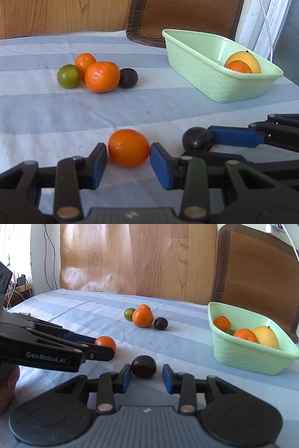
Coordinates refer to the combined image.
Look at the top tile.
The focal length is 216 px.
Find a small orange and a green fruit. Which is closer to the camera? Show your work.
Small orange: at (129, 148), depth ≈ 14.6 cm
Green fruit: at (68, 76), depth ≈ 22.9 cm
Depths: 14.6 < 22.9
Answer: small orange
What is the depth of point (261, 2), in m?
0.422
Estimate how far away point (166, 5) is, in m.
0.477
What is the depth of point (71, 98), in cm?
22.5
